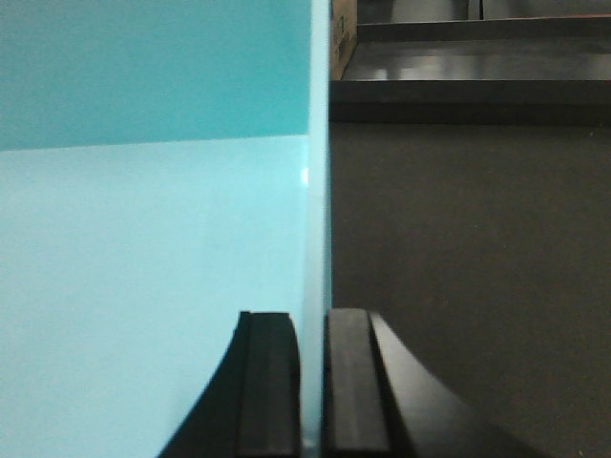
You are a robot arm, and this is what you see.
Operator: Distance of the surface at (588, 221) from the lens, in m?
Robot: around 0.620 meters
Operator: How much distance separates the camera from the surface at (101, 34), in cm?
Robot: around 24.8 centimeters
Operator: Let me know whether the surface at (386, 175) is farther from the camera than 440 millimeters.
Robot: yes
